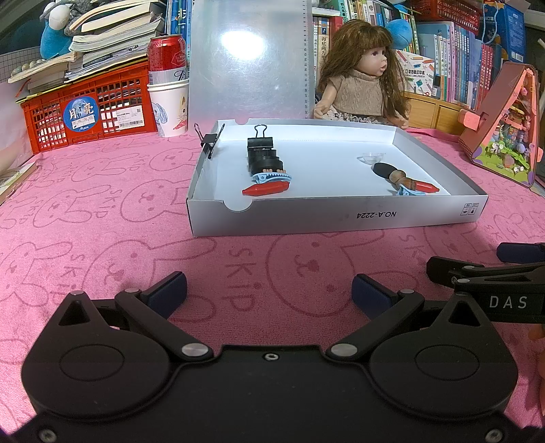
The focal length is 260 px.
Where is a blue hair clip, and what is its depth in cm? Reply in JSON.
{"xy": [262, 177], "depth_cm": 24.7}
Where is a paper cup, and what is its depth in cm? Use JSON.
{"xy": [169, 97], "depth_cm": 36.3}
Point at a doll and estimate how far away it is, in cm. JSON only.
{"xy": [362, 77], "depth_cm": 38.1}
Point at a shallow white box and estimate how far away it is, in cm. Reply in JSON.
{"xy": [333, 182], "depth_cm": 26.8}
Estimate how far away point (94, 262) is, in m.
0.162
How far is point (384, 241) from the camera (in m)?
0.191
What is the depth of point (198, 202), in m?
0.173
